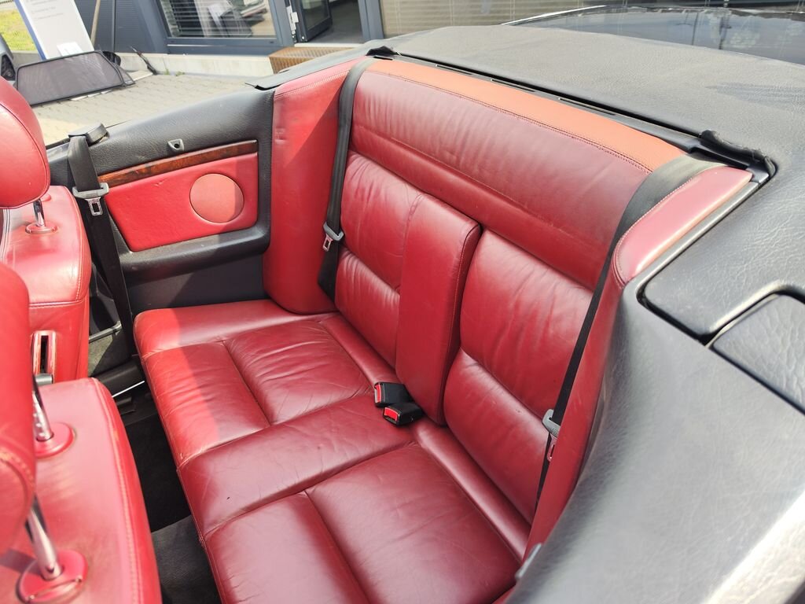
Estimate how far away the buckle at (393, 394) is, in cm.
118.8
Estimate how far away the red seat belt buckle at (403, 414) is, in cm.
115.0
